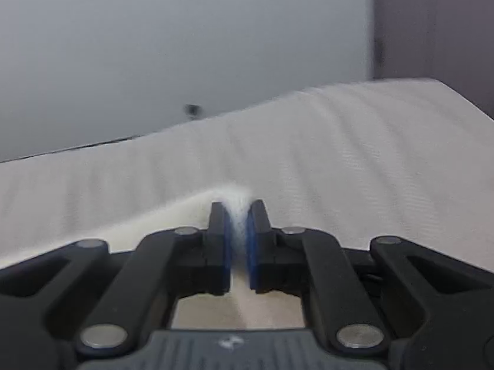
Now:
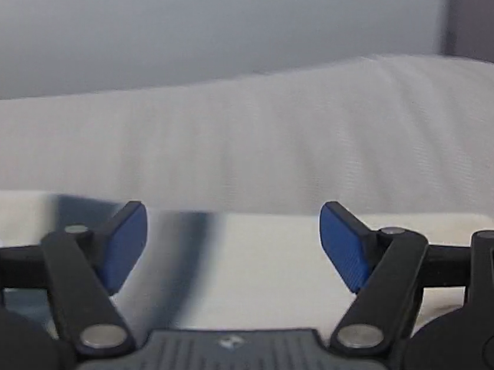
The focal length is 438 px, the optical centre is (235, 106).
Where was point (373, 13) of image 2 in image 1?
[300, 31]
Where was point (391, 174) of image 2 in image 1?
[343, 220]
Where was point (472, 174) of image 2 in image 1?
[426, 208]
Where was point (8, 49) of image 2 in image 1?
out of view
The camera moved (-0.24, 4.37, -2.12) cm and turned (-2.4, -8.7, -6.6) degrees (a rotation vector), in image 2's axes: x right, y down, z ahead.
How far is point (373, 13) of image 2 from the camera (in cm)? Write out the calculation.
In image 1: (300, 31)
Lens distortion: too large to triangulate
Depth by eye: about 144.7 cm
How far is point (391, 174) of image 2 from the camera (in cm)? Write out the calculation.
In image 1: (343, 220)
Lens distortion: too large to triangulate
Depth by eye: about 43.4 cm
